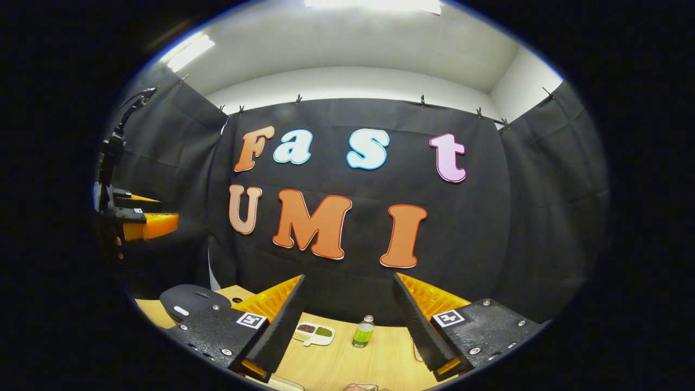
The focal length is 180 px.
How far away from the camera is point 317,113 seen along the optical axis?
0.901m

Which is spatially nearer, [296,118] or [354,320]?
[354,320]

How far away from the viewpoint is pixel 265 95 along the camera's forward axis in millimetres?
1076

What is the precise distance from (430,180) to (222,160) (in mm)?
1331

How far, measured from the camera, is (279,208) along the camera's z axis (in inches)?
31.97

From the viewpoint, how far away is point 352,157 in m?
0.791

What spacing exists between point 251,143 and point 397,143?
0.901 m

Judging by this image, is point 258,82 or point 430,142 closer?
point 430,142

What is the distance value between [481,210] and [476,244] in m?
0.186

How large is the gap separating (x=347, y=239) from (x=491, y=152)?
0.946m

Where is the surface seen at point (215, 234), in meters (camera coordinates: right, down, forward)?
(-0.946, 0.282, 0.935)

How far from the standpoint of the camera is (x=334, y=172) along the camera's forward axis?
0.793 m

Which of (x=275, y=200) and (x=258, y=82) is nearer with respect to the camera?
(x=275, y=200)

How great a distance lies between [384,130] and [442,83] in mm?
782

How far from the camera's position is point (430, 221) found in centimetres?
69.0

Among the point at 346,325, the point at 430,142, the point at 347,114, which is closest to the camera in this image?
the point at 346,325

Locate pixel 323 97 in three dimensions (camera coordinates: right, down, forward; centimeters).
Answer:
(-17.7, -79.9, 99.2)

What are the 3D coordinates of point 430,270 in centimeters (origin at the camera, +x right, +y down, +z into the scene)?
(36.4, 36.2, 65.0)

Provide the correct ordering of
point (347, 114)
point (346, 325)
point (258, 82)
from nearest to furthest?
point (346, 325)
point (347, 114)
point (258, 82)

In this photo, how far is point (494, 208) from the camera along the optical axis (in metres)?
0.628

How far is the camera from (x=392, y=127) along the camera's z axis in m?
0.796

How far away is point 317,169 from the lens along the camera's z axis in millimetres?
813

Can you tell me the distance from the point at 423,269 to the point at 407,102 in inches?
39.60
